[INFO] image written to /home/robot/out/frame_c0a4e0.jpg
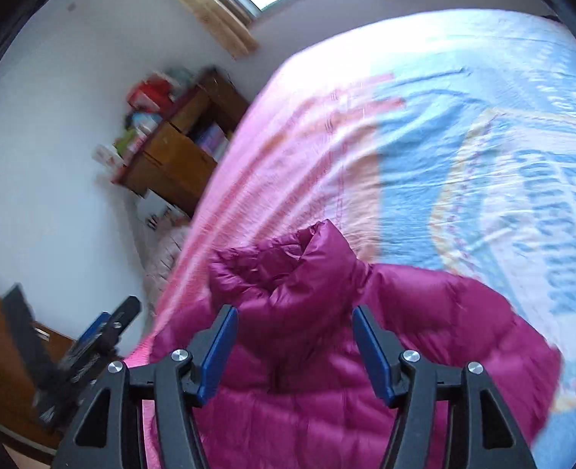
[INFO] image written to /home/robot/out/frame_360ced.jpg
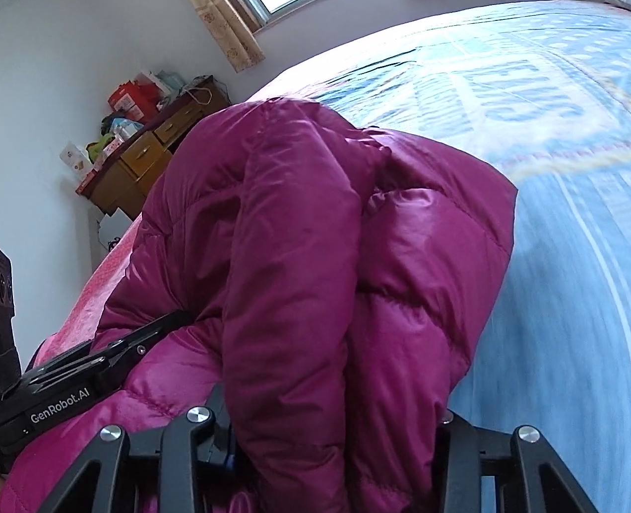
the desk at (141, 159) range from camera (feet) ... 4.5
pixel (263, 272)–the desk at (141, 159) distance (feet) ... 5.6
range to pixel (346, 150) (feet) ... 0.3
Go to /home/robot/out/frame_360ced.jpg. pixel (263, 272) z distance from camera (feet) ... 0.2
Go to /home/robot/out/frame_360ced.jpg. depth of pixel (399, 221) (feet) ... 0.3
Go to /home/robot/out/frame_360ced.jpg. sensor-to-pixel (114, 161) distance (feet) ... 4.2
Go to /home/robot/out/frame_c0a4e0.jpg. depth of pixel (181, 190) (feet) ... 4.6
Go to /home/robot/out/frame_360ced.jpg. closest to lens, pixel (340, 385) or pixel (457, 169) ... pixel (340, 385)
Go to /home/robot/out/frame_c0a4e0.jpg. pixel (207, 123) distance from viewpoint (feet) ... 5.5
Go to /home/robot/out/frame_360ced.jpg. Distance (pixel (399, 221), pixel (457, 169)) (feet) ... 0.1
